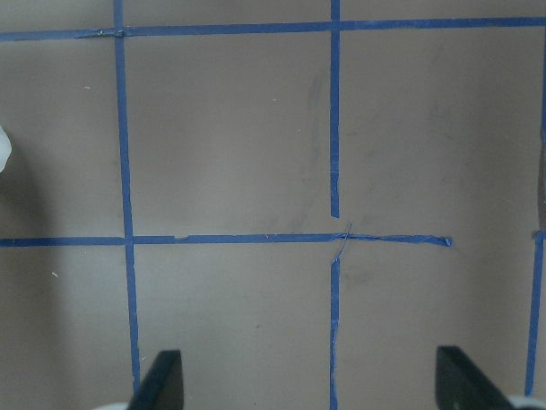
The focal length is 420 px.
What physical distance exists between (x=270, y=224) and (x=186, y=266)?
0.370 ft

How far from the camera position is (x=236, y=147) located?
0.480m

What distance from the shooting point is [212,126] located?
478 millimetres

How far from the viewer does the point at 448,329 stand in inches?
19.63

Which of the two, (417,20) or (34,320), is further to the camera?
(34,320)

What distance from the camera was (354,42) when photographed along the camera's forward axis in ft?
1.515

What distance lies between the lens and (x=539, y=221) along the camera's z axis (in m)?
0.479

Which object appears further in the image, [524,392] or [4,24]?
[524,392]

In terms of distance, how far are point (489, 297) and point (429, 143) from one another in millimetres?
198

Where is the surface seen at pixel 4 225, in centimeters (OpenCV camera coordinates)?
(-32.1, 2.5, 49.8)

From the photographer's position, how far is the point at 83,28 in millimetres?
468

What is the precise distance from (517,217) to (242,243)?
0.321 m

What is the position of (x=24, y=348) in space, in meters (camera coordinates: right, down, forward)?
(-0.309, 0.179, 0.516)

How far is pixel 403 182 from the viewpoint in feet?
1.571

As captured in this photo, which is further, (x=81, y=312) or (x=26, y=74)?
(x=81, y=312)

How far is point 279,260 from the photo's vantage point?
0.494 m

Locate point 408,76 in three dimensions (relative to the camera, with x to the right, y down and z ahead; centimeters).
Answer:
(15.1, -14.3, 46.4)

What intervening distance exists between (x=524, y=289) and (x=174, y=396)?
1.593ft

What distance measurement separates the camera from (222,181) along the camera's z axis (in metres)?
0.485

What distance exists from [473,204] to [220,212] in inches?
11.58

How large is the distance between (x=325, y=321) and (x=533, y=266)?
0.252 m
